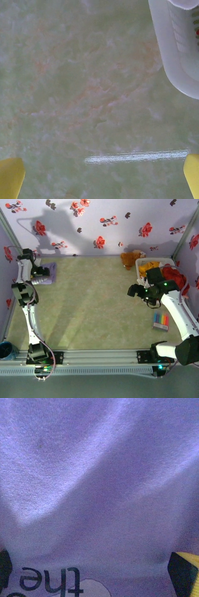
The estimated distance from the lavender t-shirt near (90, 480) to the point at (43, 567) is 2.3 inches.
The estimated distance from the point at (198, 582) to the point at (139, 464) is 2.4 inches.
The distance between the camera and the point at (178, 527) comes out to 4.1 inches.
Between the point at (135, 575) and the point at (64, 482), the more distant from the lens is the point at (135, 575).
